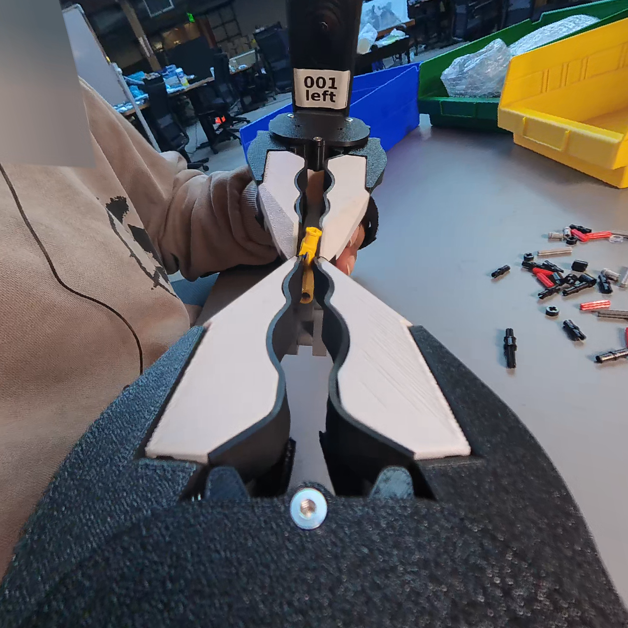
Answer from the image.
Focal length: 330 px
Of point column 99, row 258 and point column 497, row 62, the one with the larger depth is point column 497, row 62.
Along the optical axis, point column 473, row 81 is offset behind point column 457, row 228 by thirteen centimetres.
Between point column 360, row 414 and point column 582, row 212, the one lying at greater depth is point column 582, row 212.
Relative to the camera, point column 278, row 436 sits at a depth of seven centimetres.
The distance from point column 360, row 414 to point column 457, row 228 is thirty-two centimetres.
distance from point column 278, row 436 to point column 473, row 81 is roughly sixty centimetres
